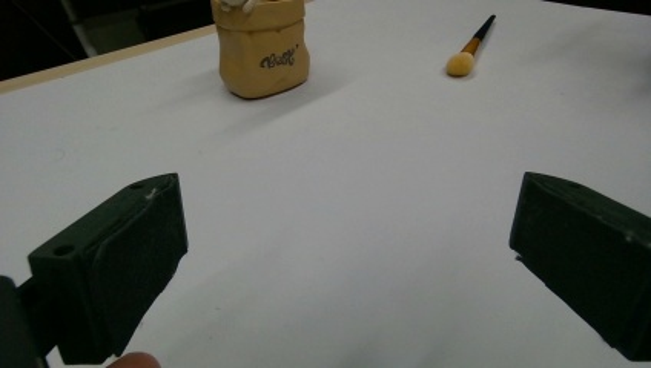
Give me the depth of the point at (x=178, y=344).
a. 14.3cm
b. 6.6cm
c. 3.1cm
a
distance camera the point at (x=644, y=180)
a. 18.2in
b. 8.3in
b
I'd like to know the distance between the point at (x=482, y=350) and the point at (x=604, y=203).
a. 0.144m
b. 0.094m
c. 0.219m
b
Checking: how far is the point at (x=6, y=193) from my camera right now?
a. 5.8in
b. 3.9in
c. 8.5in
c
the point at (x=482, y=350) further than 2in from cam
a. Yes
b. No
a
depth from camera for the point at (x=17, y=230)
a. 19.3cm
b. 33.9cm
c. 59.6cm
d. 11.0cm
a
